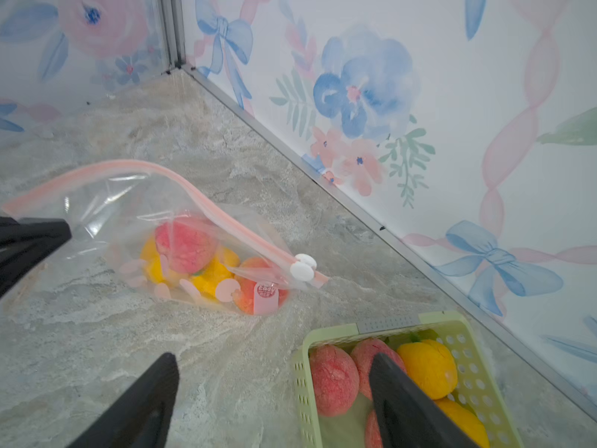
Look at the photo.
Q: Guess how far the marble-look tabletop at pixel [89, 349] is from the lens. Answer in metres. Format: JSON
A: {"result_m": 0.255}
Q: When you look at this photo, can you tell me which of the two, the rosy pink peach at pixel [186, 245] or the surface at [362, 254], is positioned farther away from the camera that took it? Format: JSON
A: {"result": "surface at [362, 254]"}
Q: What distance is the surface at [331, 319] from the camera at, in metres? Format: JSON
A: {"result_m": 0.356}
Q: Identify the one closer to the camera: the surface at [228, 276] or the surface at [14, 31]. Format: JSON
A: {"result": "surface at [228, 276]"}
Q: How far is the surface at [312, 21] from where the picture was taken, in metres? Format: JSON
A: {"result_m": 0.350}
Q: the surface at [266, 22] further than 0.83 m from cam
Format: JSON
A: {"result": false}
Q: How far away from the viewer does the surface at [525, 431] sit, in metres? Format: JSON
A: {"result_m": 0.372}
